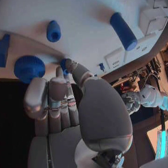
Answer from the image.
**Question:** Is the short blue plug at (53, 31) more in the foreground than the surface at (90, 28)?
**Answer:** Yep.

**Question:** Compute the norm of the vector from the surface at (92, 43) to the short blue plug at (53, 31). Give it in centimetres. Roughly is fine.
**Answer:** My estimate is 7 centimetres.

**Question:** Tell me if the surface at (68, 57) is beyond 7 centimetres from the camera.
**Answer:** Yep.

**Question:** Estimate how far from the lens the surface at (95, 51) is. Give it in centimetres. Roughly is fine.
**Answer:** Somewhere near 12 centimetres.

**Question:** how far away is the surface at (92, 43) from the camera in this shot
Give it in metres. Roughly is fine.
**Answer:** The camera is 0.10 metres from the surface at (92, 43).

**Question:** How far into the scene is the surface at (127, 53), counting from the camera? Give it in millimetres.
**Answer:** That's 166 millimetres.

